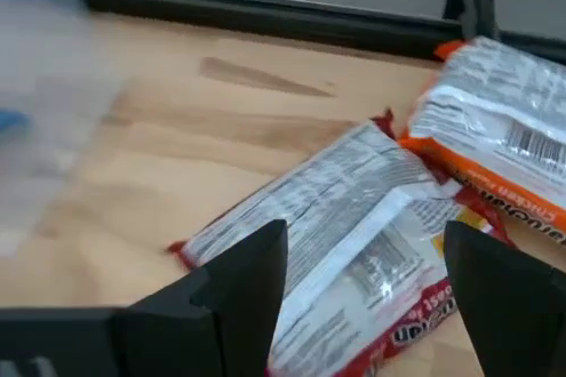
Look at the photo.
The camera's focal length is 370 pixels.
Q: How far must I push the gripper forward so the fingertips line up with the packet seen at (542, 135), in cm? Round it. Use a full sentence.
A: The packet seen at (542, 135) lies ahead of the gripper tips, along the gripper axis, by 9 cm.
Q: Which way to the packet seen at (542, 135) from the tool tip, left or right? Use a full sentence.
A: Relative to the end effector, the packet seen at (542, 135) falls on the right.
